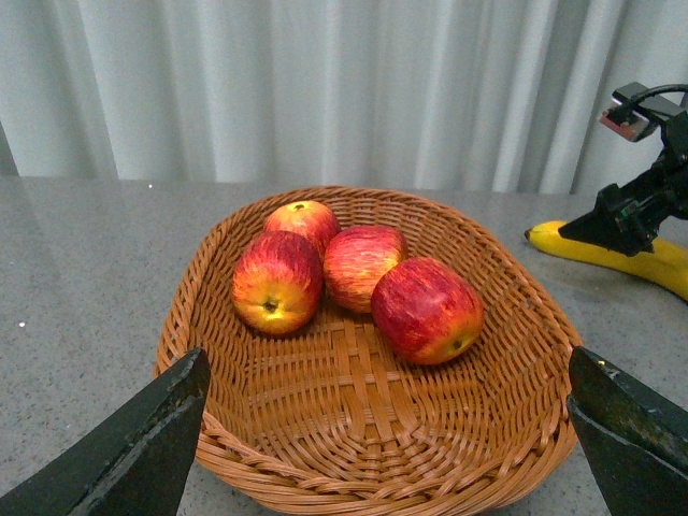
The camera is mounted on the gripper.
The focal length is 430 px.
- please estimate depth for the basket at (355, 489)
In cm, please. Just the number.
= 15.6
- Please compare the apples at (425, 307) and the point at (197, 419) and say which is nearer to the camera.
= point at (197, 419)
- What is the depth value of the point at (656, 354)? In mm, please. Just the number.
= 338
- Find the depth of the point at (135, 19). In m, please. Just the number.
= 0.565
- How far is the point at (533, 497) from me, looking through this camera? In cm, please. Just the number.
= 23.0
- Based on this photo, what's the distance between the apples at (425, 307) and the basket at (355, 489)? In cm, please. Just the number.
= 13.0
